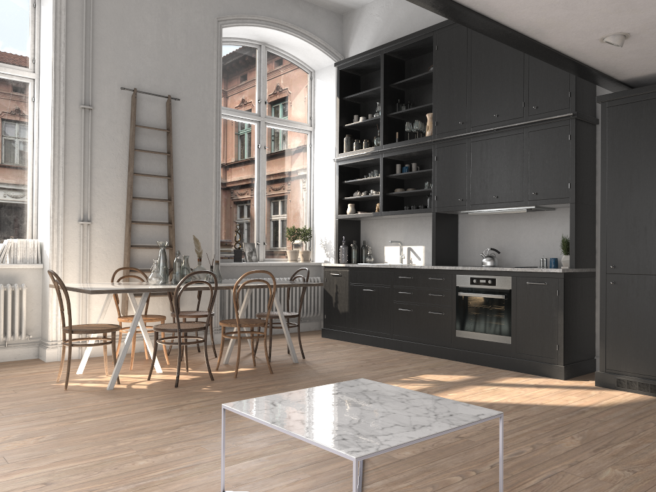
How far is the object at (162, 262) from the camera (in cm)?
521.4
